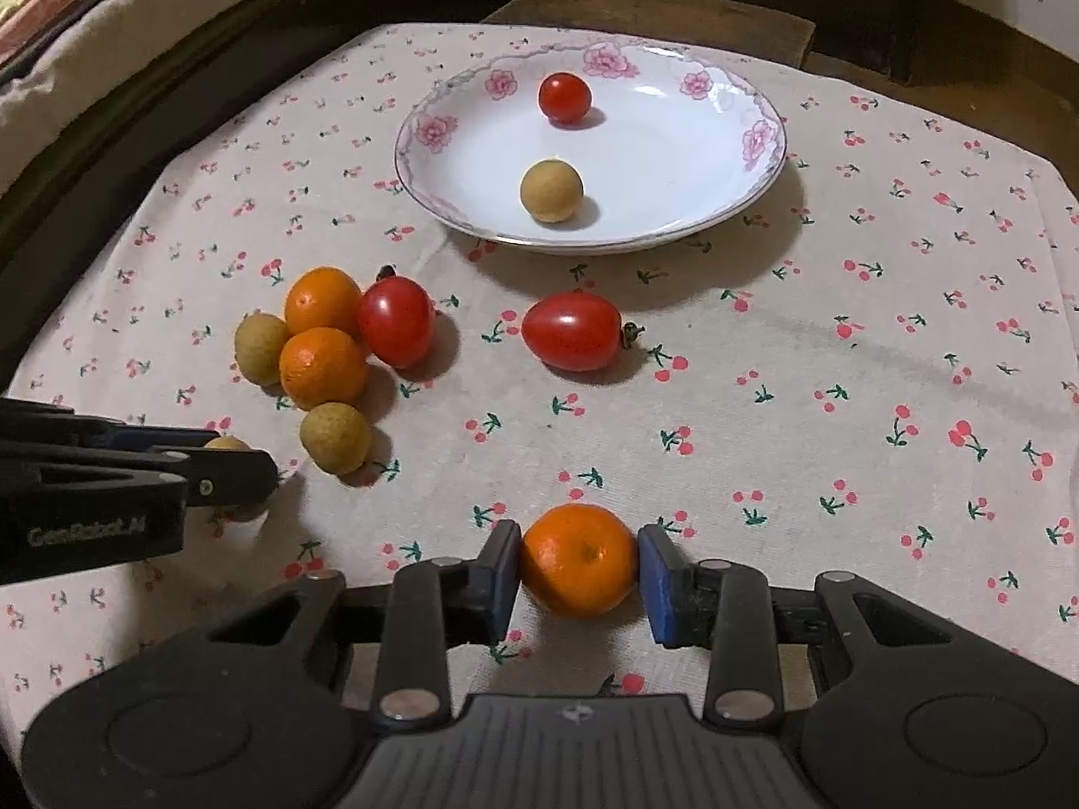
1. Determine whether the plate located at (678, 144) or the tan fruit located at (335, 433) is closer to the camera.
the tan fruit
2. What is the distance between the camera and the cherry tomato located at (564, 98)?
roughly 27.5 cm
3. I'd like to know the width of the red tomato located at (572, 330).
roughly 3.6 cm
